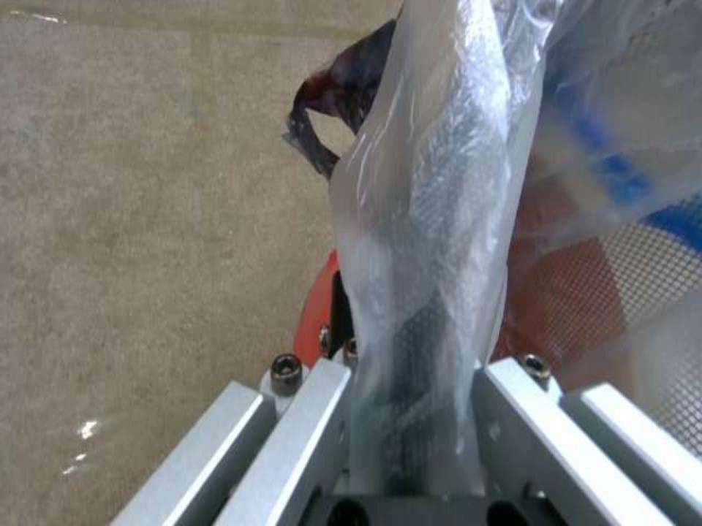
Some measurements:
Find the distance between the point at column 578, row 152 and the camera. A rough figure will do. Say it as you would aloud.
Seventeen centimetres
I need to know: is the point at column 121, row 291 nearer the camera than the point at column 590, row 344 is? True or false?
False
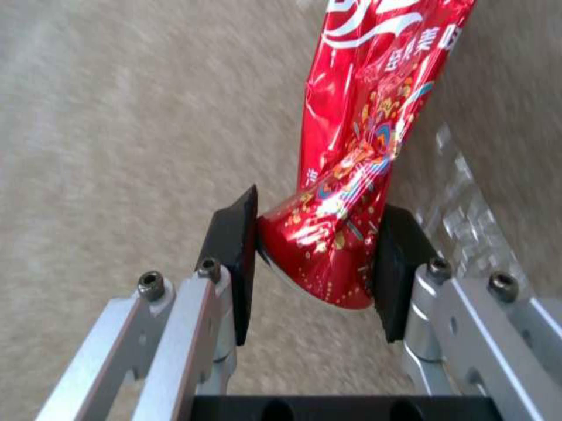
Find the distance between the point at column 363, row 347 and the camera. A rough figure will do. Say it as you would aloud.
Fifteen centimetres
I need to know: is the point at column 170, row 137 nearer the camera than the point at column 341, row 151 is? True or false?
False
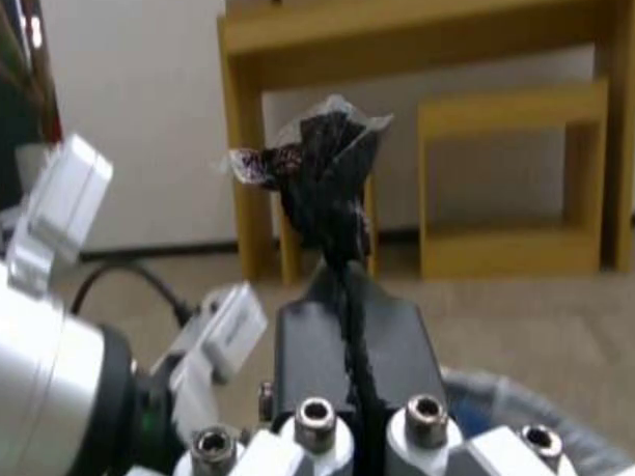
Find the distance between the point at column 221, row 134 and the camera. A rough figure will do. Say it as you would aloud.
Two hundred twenty-seven centimetres
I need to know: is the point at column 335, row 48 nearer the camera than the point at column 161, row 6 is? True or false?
True
